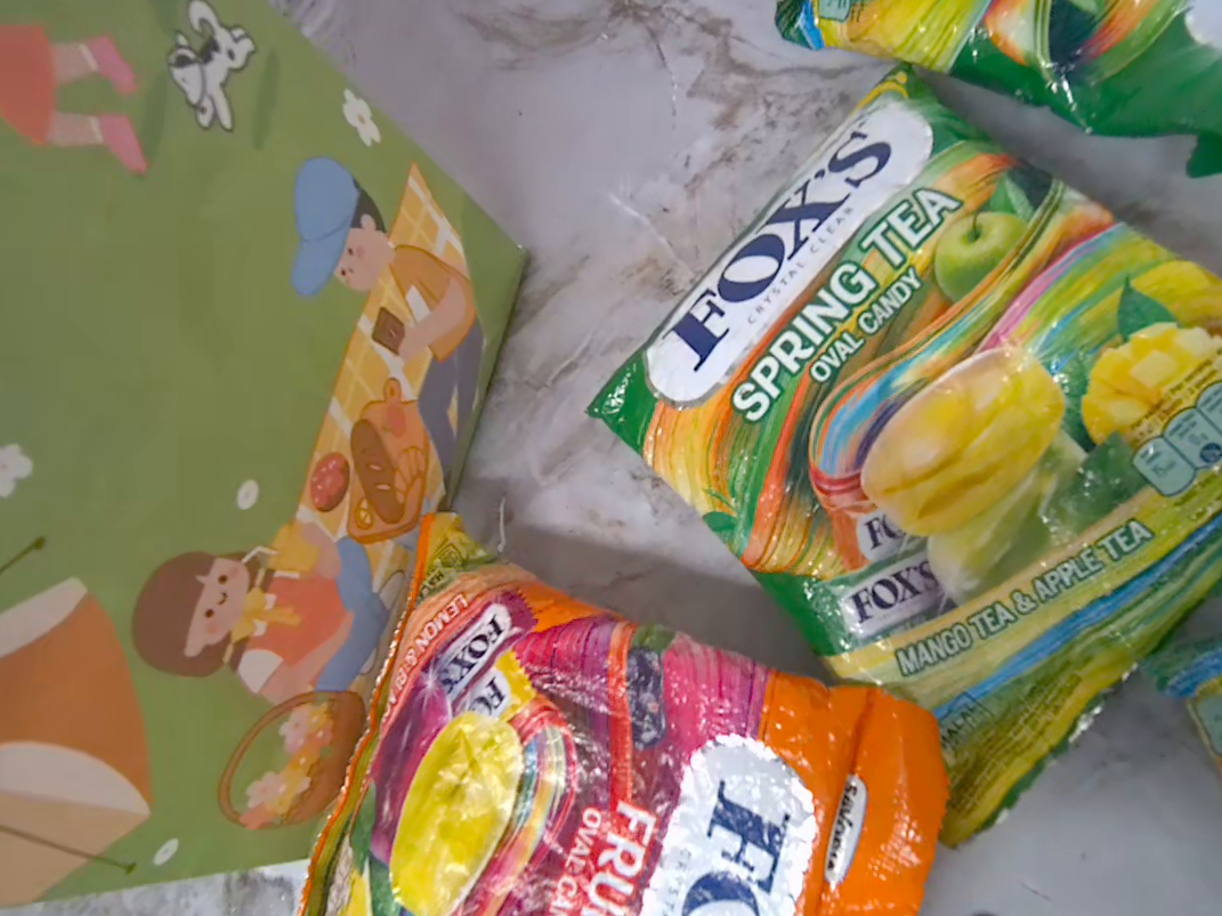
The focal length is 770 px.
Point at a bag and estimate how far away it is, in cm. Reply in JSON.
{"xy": [988, 426], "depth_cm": 18.5}
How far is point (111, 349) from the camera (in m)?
0.146
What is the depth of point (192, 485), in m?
0.166
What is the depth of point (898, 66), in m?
0.224
